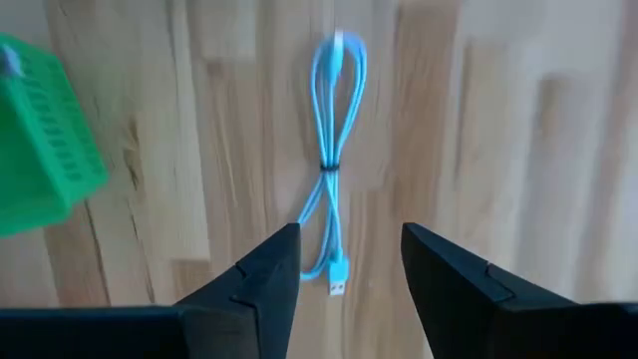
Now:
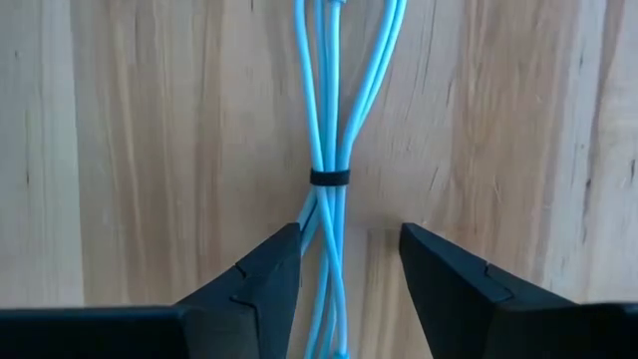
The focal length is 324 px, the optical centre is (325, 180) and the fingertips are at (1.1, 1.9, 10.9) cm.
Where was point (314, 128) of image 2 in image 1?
[321, 142]
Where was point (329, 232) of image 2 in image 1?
[330, 193]
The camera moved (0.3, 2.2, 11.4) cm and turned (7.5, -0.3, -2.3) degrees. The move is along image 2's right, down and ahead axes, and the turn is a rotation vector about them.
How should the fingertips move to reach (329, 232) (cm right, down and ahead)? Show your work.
In image 1: (330, 193)
Lens distortion: small
Corrected for the turn = (330, 193) rotated by (-7.5, 0.3, 2.3) degrees = (330, 236)
Parallax in y = 236 - 232 = 4 px, too small to triangulate
Depth ≈ 10.7 cm
Right of the camera = (x - centre x) * depth / focal length = (329 - 325) * 10.7 / 324 = 0.1 cm
Down from the camera = (y - centre y) * depth / focal length = (232 - 180) * 10.7 / 324 = 1.7 cm
Offset = (right, down, depth) - fingertips = (0.1, 1.7, 10.7) - (1.1, 1.9, 10.9) = (-1.0, -0.2, -0.2) cm
Would closing now pinch that exact spot? yes
